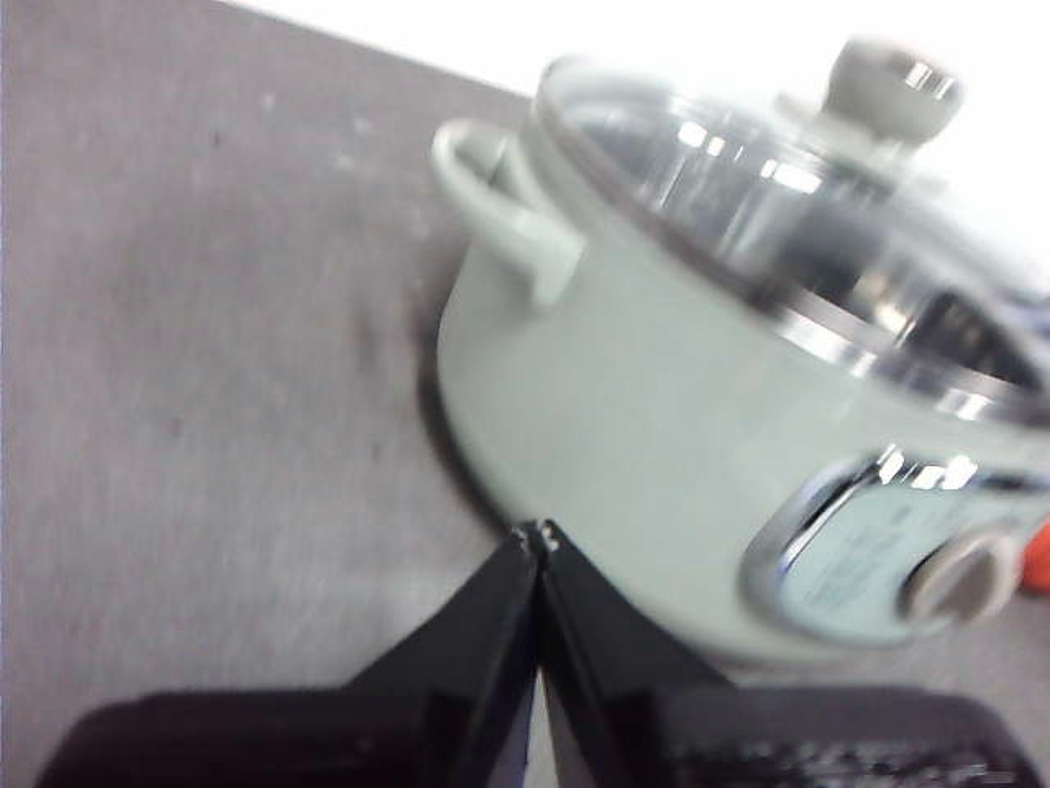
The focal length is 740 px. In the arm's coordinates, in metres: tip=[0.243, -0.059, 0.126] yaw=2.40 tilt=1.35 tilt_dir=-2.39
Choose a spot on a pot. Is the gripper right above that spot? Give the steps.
Pot: pixel (730, 357)
Spot straight below the gripper: below the image
Offset right in the image ≈ 0.055 m
Offset up in the image ≈ 0.083 m
Image right, in the arm's axes = (cos(yaw), sin(yaw)) = (cos(2.40), sin(2.40)) = (-0.737, 0.675)
Image up, in the arm's axes = (-sin(yaw), cos(yaw)) = (-0.675, -0.737)
Move = offset right · image right + offset up · image up = 0.055 · (-0.737, 0.675) + 0.083 · (-0.675, -0.737) = (-0.097, -0.024) m
Target = tip + move = (0.243, -0.059) + (-0.097, -0.024) = (0.146, -0.083) m
Distance to move = √((-0.097)² + (-0.024)²) = 0.100 m
Lined up (within 0.02 m)? 0.100 ≥ 0.02, so no
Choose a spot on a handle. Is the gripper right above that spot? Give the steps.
Handle: pixel (537, 245)
Spot straight below the gripper: below the image
Offset right in the image ≈ -0.003 m
Offset up in the image ≈ 0.117 m
Image right, in the arm's axes = (cos(yaw), sin(yaw)) = (cos(2.40), sin(2.40)) = (-0.737, 0.675)
Image up, in the arm's axes = (-sin(yaw), cos(yaw)) = (-0.675, -0.737)
Move = offset right · image right + offset up · image up = -0.003 · (-0.737, 0.675) + 0.117 · (-0.675, -0.737) = (-0.077, -0.088) m
Target = tip + move = (0.243, -0.059) + (-0.077, -0.088) = (0.166, -0.147) m
Distance to move = √((-0.077)² + (-0.088)²) = 0.117 m
Lined up (within 0.02 m)? 0.117 ≥ 0.02, so no
